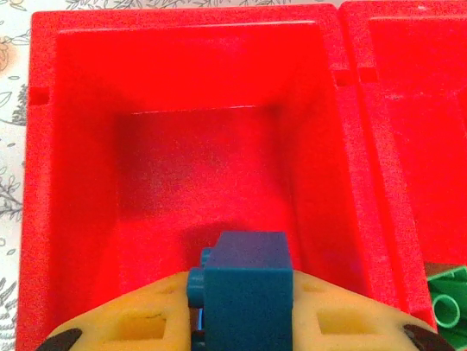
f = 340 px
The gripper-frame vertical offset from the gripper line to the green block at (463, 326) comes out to 0.057 metres down.
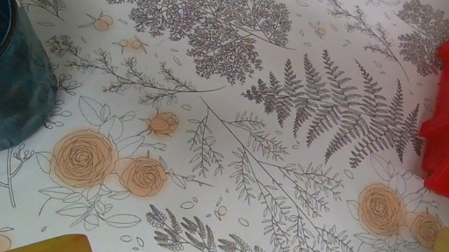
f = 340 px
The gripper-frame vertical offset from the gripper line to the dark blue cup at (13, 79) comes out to 0.018 metres up.
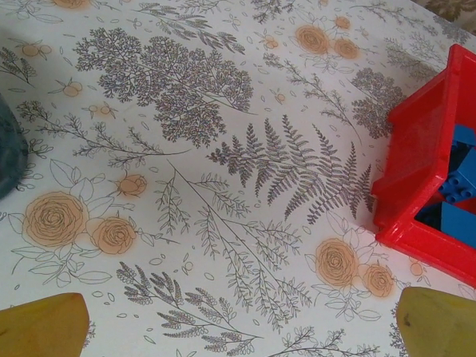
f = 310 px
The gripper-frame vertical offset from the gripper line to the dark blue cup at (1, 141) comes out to 0.021 metres up.
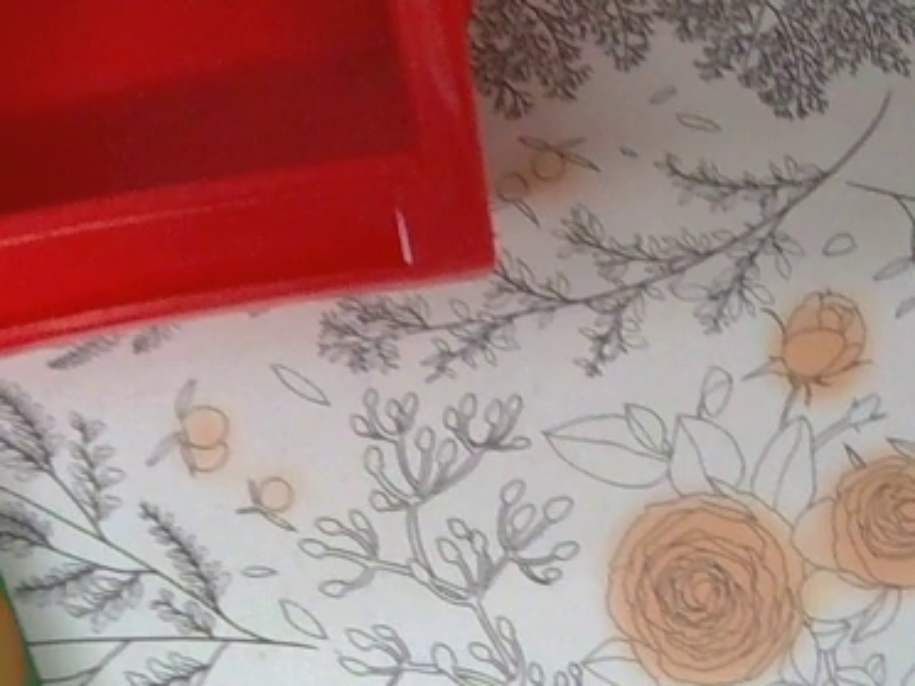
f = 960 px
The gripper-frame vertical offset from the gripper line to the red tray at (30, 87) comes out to 0.020 metres up.
